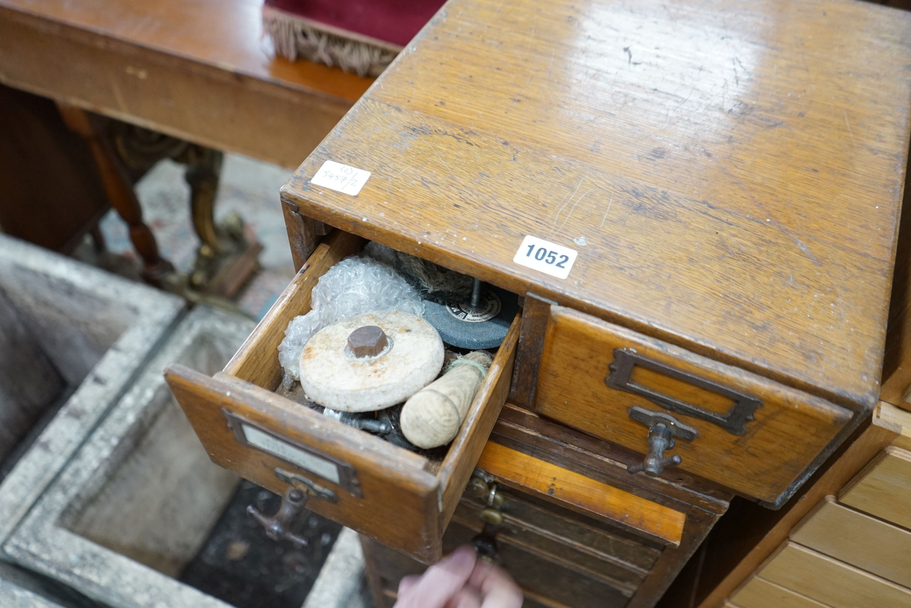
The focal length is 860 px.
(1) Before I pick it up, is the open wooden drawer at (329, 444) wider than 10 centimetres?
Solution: Yes.
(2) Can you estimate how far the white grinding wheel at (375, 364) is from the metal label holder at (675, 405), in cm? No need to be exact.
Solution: 17
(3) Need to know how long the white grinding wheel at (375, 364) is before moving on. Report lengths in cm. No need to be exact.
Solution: 8
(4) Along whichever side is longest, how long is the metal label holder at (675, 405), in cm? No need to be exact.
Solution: 8
